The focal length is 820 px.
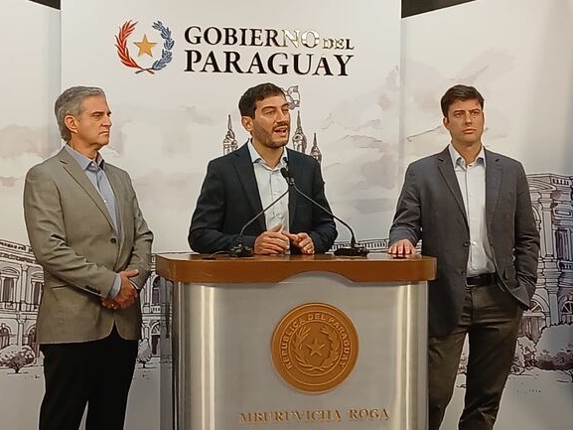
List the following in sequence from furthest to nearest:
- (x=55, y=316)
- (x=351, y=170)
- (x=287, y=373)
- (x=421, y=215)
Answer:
(x=351, y=170)
(x=421, y=215)
(x=55, y=316)
(x=287, y=373)

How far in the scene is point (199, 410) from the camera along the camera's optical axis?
2.37 metres

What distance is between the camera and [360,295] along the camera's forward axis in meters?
2.43

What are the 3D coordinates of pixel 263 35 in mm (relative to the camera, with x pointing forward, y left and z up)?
(4069, 114, 898)

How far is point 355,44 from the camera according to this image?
4.12 metres

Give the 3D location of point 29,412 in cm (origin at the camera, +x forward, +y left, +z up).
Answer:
(381, 121, -93)

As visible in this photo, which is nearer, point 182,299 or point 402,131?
point 182,299

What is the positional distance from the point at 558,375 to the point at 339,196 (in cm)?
147

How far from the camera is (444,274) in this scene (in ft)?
11.0

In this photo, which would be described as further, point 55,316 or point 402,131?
point 402,131

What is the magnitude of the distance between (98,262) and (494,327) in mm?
1645

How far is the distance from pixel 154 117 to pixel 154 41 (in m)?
0.37

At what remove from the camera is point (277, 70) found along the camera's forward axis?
4.08 m

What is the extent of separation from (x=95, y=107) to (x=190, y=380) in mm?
1224

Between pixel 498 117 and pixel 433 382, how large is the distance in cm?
154

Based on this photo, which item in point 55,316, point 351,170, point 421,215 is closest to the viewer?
point 55,316

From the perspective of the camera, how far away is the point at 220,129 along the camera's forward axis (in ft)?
13.2

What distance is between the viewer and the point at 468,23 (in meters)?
4.22

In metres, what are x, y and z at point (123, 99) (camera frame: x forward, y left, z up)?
(3.89, 0.78, 0.55)

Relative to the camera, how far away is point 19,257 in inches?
150

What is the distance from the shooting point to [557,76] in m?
4.23

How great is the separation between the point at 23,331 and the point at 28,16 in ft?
4.86
